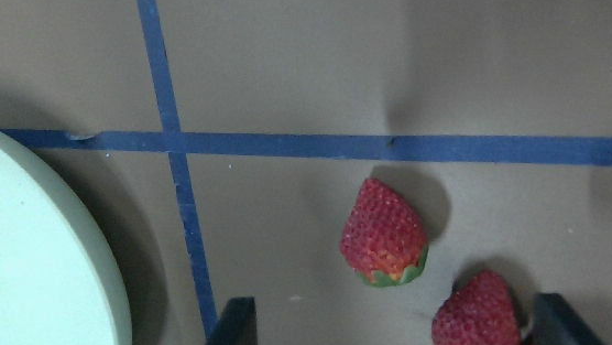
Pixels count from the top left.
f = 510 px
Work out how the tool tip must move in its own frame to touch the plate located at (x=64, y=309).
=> Left 172 mm, down 53 mm, forward 112 mm.
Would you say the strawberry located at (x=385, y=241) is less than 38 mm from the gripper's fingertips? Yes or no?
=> Yes.
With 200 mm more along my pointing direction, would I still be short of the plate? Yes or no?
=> No.
